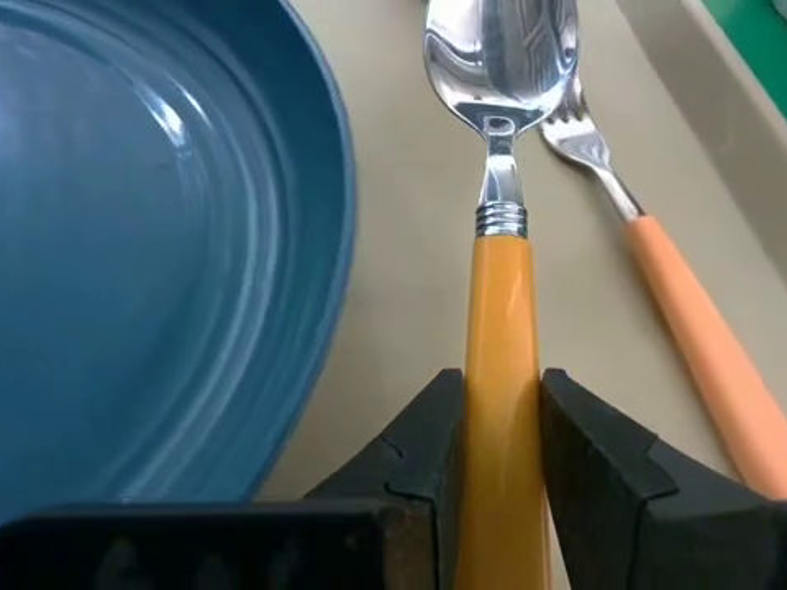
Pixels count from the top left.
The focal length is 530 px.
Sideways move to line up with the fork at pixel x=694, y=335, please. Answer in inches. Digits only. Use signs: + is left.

-2.5

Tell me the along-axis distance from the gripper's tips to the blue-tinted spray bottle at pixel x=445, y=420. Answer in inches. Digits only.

not in the image

